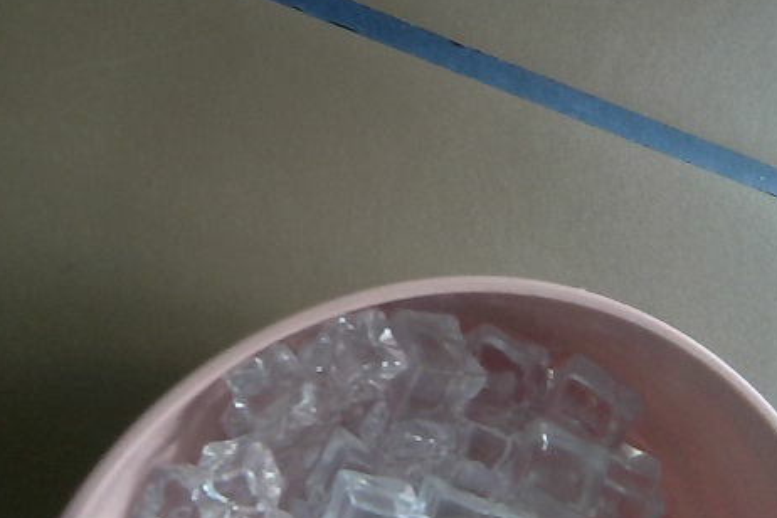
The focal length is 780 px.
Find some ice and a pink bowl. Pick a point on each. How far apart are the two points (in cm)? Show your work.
Ice: at (589, 402), depth: about 22.4 cm
Pink bowl: at (747, 493), depth: about 20.6 cm
Gap in the image plane: about 4.2 cm
Depth gap = 22.4 - 20.6 = 1.8 cm
Distance = sqrt(gap in the image plane^2 + depth gap^2) = sqrt(4.2^2 + 1.8^2) = 4.6 cm
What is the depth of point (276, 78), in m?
0.262
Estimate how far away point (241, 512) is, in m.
0.207
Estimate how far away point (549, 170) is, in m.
0.276
